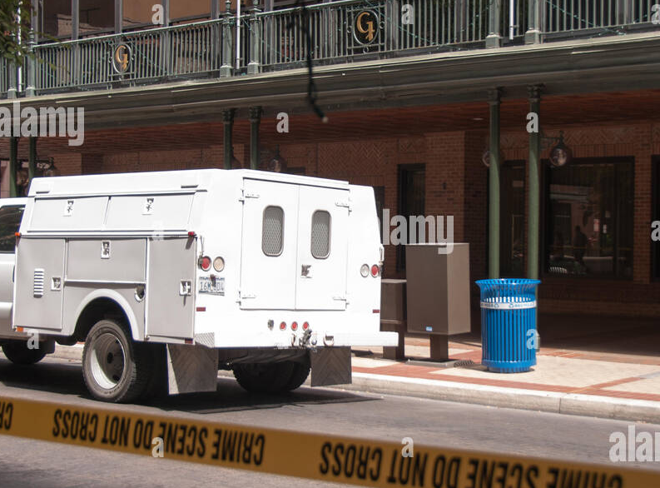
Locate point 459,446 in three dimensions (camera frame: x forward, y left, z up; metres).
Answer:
(8.74, -1.08, -1.69)

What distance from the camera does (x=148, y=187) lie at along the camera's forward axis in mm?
10409

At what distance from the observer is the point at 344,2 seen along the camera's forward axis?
686 inches

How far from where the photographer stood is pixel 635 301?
19744mm

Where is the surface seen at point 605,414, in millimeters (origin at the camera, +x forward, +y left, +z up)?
(10448, -2766, -1711)

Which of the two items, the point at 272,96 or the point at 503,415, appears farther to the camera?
the point at 272,96

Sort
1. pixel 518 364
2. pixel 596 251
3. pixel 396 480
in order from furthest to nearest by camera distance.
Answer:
pixel 596 251 → pixel 518 364 → pixel 396 480

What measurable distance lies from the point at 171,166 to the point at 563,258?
11.0 meters

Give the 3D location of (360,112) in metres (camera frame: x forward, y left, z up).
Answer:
(17.84, -0.52, 2.21)

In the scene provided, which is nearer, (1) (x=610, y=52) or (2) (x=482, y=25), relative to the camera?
(1) (x=610, y=52)

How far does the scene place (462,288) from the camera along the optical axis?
13.4 m

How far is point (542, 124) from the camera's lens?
67.0 ft

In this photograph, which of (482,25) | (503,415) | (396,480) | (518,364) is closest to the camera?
(396,480)

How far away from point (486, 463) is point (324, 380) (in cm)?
727

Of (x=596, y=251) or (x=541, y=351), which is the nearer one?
(x=541, y=351)

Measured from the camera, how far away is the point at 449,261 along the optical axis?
13.1 metres

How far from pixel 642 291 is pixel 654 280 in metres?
0.31

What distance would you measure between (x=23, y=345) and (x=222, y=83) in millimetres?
6780

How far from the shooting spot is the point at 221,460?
448 centimetres

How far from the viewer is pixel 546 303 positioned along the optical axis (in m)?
21.1

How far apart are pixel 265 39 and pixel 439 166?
17.4 feet

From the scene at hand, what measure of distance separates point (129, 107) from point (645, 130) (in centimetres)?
968

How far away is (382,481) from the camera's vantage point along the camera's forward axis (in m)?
4.02
